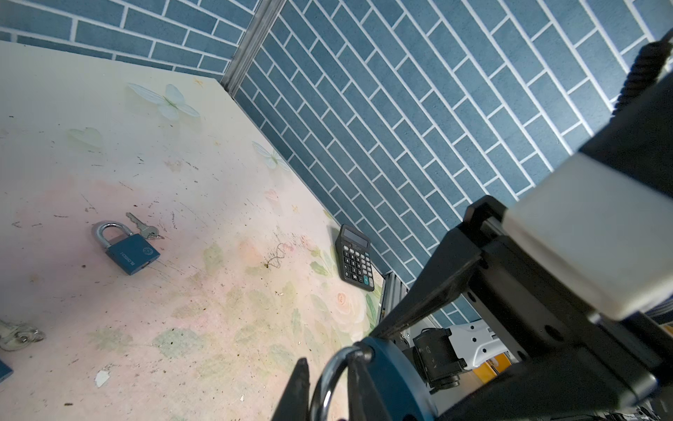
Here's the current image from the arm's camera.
Best lateral move for the gripper to line up with the small blue padlock: left.
The gripper lines up with the silver key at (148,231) by moving to the left.
